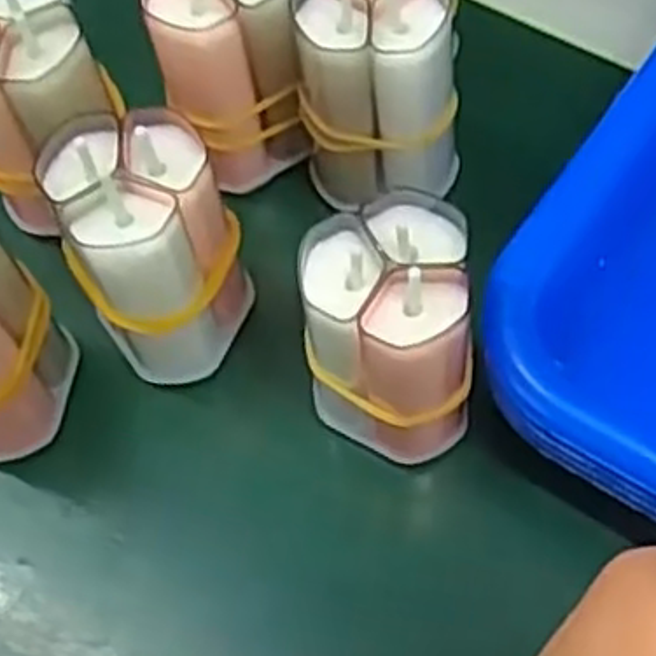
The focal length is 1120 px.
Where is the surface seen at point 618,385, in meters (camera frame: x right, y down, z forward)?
(0.064, 0.013, 0.243)

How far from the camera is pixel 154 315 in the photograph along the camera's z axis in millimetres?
246

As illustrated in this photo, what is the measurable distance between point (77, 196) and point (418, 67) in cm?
7.9

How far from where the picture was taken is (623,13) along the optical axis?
32.1 centimetres

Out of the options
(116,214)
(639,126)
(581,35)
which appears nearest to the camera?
(116,214)

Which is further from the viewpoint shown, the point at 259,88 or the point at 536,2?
the point at 536,2

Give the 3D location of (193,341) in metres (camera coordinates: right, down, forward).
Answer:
(-0.032, 0.003, 0.269)

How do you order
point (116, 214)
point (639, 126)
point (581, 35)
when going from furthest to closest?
point (581, 35), point (639, 126), point (116, 214)

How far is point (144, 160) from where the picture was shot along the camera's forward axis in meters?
0.235

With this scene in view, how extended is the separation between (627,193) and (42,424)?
14.7 centimetres

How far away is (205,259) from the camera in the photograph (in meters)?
0.249

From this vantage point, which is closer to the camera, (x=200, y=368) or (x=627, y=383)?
(x=627, y=383)

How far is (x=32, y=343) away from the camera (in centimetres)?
25.0

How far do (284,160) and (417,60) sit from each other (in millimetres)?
63

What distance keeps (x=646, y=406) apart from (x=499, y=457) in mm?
41

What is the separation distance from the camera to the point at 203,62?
0.255 metres

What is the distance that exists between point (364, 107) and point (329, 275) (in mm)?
55

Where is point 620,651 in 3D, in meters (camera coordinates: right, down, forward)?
(0.039, 0.043, 0.144)

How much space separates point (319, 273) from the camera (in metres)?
0.222

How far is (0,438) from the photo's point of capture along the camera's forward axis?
0.263 m

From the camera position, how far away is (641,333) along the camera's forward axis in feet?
0.824
